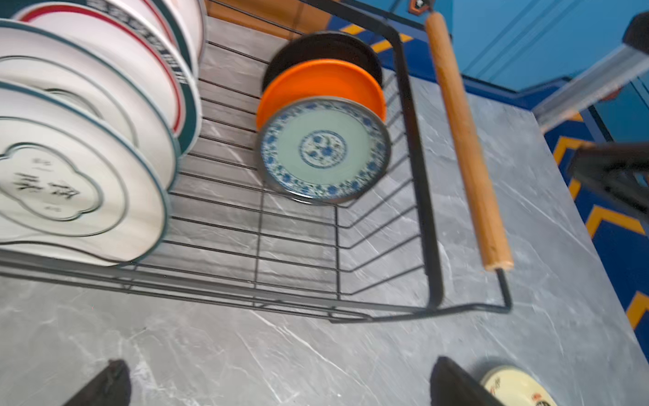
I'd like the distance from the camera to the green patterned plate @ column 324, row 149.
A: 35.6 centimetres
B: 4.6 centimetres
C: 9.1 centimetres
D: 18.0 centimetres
A: 35.6 centimetres
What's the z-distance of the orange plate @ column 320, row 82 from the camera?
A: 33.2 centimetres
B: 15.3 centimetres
A: 33.2 centimetres
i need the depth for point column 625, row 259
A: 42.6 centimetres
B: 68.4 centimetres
B: 68.4 centimetres
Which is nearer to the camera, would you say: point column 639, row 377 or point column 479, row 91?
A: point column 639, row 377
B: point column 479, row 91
A: point column 639, row 377
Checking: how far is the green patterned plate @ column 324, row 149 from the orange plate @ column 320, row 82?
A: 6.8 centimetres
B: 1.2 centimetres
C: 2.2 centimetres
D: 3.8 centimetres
A: 6.8 centimetres
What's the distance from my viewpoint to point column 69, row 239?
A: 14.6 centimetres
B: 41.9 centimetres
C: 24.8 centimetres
C: 24.8 centimetres
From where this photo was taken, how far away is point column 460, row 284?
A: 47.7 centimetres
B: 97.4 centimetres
A: 47.7 centimetres
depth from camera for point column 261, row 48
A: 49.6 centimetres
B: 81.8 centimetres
A: 49.6 centimetres
